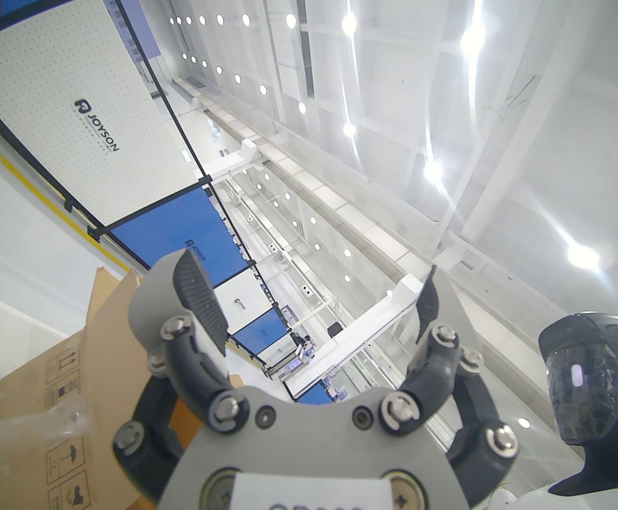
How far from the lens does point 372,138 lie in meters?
5.485

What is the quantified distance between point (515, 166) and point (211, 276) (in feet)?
15.828

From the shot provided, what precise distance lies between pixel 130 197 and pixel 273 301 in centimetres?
283.9

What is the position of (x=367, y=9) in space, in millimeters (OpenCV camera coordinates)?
(930, -4450, 3863)

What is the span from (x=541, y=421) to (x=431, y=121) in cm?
710.4

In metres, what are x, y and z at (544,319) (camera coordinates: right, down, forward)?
(4.583, 1.292, 4.312)

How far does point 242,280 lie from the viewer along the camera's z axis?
11.742 ft

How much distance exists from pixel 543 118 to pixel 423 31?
2.329m

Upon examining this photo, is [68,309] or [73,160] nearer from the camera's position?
[68,309]

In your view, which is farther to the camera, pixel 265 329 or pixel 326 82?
pixel 326 82

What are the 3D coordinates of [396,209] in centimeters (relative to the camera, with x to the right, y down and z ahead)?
(211.3, -119.3, 600.5)

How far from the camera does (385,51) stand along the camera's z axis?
4.125 meters

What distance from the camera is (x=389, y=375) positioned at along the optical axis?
24.698 ft

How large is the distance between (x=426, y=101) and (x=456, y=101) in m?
0.561

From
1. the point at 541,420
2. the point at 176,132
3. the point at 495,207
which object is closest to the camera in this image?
the point at 176,132

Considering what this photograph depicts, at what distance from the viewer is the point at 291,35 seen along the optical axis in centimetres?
529.5

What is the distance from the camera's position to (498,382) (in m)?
5.507

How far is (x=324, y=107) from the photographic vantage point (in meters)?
5.988

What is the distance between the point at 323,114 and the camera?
6200 millimetres

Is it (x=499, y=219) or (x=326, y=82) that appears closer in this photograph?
(x=499, y=219)

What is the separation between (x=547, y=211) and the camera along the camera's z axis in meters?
3.441

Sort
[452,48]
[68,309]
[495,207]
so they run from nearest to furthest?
1. [68,309]
2. [452,48]
3. [495,207]

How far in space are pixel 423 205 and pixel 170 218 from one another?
16.810ft
